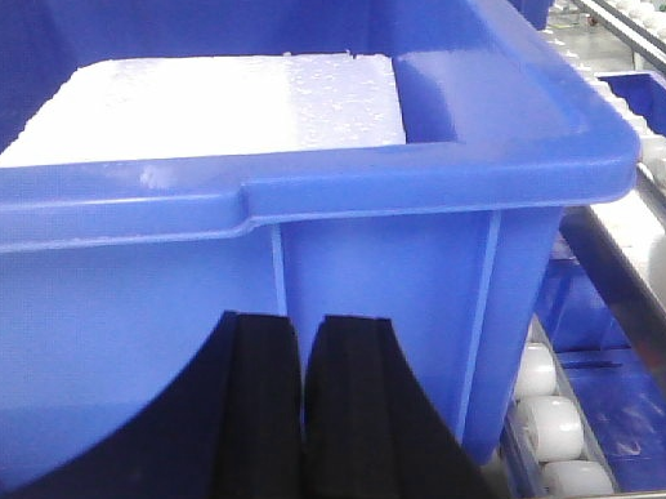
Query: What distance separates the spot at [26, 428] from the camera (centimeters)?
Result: 24.3 centimeters
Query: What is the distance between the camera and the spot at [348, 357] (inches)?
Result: 3.9 inches
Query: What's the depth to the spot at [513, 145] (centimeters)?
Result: 17.6 centimeters
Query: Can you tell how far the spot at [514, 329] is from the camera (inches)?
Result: 9.3 inches
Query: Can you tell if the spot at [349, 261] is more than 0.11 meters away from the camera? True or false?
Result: true
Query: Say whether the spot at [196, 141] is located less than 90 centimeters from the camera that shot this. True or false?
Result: true
